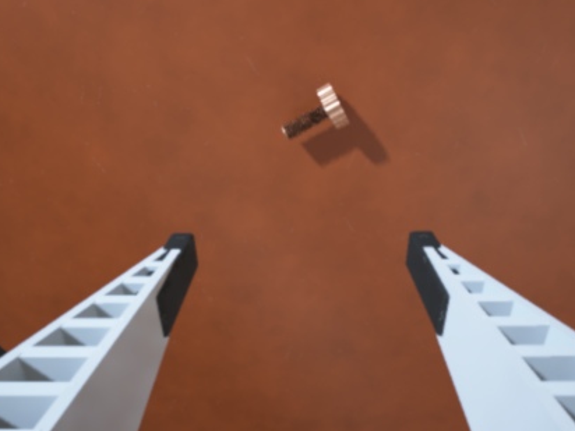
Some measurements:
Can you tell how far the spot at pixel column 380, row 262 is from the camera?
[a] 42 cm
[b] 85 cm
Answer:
[a] 42 cm
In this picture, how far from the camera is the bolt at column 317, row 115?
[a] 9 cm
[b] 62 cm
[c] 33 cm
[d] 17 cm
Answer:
[c] 33 cm
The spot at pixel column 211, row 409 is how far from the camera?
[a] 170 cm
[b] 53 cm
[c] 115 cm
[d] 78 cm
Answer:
[b] 53 cm
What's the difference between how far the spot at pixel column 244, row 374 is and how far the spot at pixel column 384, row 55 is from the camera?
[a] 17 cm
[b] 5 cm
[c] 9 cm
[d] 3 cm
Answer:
[a] 17 cm
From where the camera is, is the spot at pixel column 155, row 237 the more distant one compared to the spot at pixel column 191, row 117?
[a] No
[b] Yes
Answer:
[b] Yes
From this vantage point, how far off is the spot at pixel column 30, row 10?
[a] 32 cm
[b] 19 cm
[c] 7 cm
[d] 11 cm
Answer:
[a] 32 cm
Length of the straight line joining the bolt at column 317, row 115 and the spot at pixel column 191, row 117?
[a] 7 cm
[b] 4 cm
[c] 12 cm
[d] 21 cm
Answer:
[c] 12 cm
